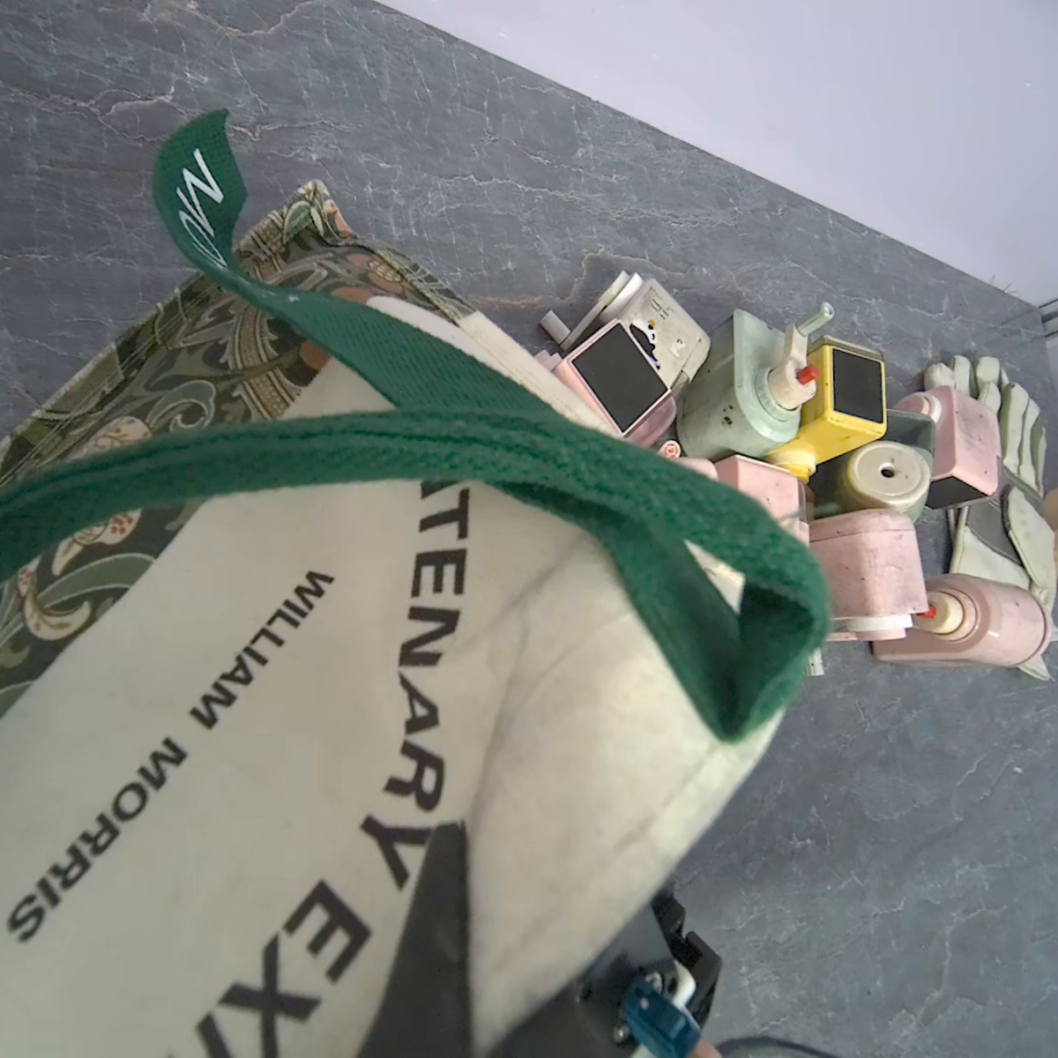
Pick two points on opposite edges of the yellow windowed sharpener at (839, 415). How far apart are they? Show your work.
Actual span ≈ 5.3 cm
Edge pixels: (807, 402), (883, 434)
Span in pixels = sqrt((883 - 807)^2 + (434 - 402)^2) = 82 px
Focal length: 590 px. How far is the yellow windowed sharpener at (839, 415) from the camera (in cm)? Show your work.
Distance from the camera = focal length * actual span / span in pixels = 590 * 5.3 / 82 = 38.1 cm
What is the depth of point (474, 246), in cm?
39.1
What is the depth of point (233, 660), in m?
0.122
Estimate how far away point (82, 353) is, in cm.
29.2
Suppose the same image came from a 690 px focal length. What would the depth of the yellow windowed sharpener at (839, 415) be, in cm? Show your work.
Distance from the camera = focal length * actual span / span in pixels = 690 * 5.3 / 82 = 44.6 cm
